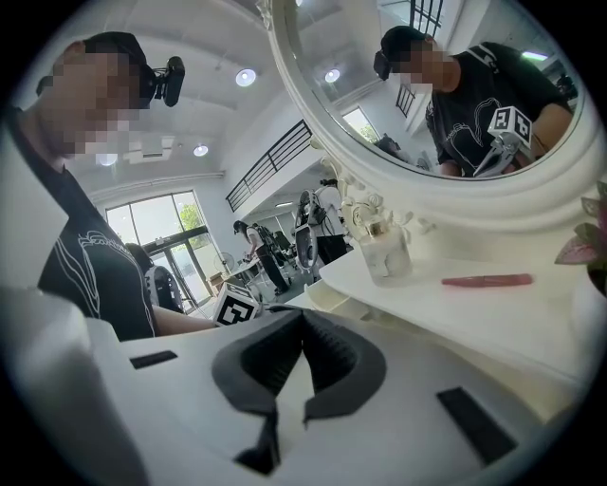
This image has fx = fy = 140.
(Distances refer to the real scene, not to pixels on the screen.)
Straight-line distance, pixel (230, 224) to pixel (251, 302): 6.0m.
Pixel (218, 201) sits 5.3m from the camera.
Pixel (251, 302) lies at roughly 0.2m from the camera.
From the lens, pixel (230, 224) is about 5.4m away.
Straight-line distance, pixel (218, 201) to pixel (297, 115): 4.3m.
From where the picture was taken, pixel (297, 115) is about 3.2m away.
